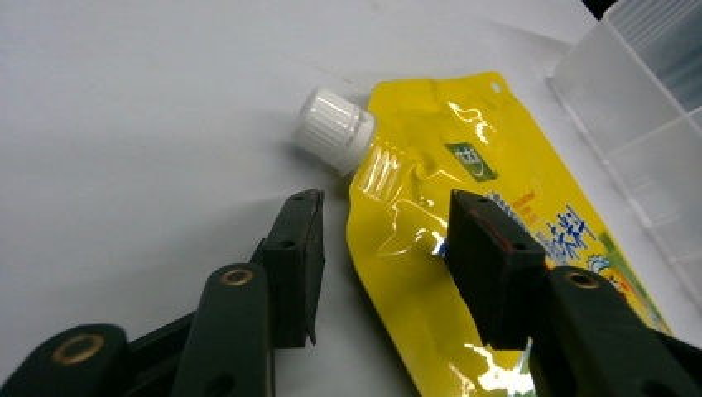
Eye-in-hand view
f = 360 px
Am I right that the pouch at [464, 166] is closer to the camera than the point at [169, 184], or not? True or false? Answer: False
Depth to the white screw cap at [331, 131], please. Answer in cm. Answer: 11.3 cm
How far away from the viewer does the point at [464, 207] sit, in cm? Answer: 9.2 cm
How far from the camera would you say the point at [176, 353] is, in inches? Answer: 2.4 in
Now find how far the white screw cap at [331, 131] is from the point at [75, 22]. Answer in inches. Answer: 3.4 in
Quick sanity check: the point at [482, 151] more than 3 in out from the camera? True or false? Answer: True
